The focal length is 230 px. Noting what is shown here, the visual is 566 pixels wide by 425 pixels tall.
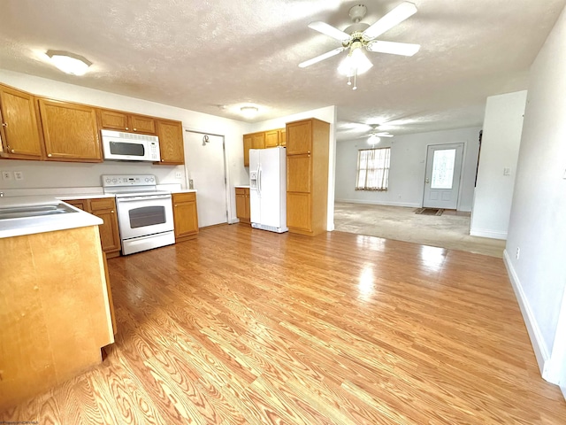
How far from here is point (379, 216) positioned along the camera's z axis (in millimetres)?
6289

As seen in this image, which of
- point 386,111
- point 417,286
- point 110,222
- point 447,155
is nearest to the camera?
point 417,286

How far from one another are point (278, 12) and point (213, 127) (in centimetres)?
347

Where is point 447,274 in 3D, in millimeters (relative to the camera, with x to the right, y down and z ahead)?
(1931, 734, 2652)

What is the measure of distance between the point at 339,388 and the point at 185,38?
122 inches

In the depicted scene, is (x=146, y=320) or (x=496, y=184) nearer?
(x=146, y=320)

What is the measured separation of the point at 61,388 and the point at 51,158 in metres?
2.95

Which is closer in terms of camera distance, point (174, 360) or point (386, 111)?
point (174, 360)

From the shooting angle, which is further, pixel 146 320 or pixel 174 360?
pixel 146 320

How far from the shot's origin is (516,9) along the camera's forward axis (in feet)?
5.98

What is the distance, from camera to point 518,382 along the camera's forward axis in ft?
4.27

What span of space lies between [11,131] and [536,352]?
523 centimetres

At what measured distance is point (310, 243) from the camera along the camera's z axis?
3893 millimetres

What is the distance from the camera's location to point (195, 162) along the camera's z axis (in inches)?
187

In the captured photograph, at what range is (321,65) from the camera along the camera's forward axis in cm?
272

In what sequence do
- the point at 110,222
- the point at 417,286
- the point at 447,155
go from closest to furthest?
the point at 417,286 < the point at 110,222 < the point at 447,155

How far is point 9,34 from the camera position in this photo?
6.89ft

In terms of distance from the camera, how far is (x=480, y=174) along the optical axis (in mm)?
4137

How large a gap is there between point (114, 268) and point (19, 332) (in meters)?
1.90

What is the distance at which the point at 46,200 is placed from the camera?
2.84 m

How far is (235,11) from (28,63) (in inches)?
106

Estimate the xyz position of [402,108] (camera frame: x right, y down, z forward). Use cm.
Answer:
(246, -213, 462)

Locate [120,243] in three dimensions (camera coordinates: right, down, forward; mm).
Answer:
(-2382, 448, 3309)
